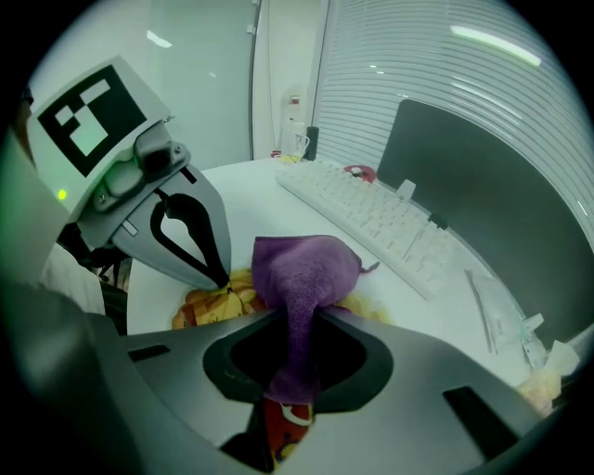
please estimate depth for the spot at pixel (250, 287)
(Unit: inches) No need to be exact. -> roughly 5in
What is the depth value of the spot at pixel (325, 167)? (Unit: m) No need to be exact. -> roughly 0.31m
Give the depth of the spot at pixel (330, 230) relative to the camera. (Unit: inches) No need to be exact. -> roughly 8in
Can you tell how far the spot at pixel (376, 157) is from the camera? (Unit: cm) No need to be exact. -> roughly 39cm
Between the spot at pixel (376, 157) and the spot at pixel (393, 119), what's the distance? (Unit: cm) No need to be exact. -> roughly 13cm
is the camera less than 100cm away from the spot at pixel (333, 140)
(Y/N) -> Y
